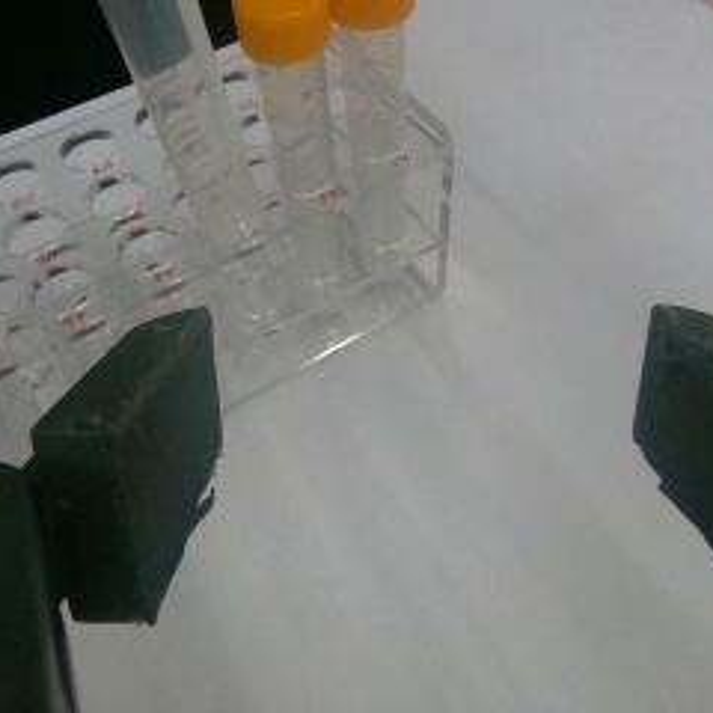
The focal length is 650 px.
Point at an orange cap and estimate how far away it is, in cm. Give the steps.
Position in the image: (274, 40)
Edges: (239, 32), (331, 32)
Size in pixels = 331 - 239 = 92 px
True size: about 2.0 cm
Depth = focal length * true size / size in pixels = 650 * 2.0 / 92 = 14.1 cm
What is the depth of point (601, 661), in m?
0.17
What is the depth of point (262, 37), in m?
0.14
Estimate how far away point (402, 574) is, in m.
0.19
